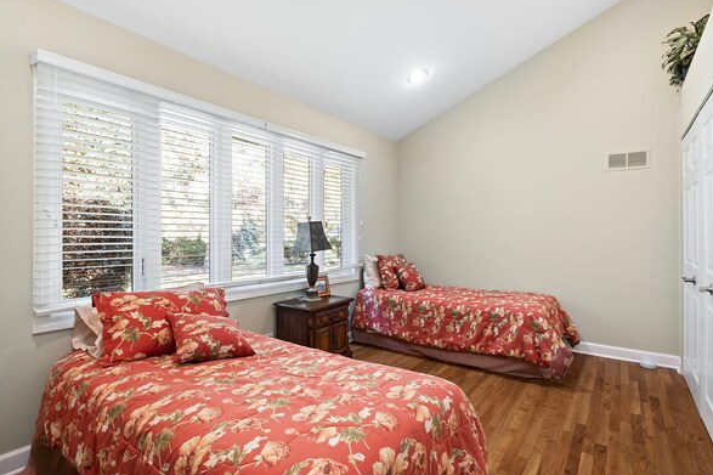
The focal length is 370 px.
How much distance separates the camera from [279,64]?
3020 mm

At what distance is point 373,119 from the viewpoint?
4.26 m

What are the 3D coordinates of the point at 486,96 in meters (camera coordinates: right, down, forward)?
(1.52, -1.64, 4.30)

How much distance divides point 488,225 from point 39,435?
4.07 m

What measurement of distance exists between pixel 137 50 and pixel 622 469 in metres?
3.67

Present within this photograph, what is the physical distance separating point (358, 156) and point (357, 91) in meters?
0.76

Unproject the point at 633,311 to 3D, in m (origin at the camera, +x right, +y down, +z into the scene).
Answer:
(2.64, 0.71, 3.42)

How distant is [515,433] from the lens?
221 centimetres

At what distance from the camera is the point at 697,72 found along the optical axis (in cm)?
238

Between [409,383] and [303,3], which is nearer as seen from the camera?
[409,383]

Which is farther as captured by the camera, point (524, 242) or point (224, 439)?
point (524, 242)

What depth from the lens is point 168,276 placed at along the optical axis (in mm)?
2557

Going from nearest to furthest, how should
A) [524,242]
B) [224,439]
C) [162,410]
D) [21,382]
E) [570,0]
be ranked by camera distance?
[224,439] → [162,410] → [21,382] → [570,0] → [524,242]

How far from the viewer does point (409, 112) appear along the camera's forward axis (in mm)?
4338

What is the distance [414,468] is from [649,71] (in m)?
4.05

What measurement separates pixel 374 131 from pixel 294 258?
197 cm

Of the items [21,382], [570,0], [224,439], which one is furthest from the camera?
[570,0]

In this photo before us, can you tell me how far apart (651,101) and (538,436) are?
318cm

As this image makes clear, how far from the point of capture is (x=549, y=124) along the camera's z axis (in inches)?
153

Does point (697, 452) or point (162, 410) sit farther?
point (697, 452)

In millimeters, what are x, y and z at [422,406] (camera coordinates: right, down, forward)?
(246, 630, 1356)

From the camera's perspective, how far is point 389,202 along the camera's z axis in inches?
191

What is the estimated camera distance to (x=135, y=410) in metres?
1.36
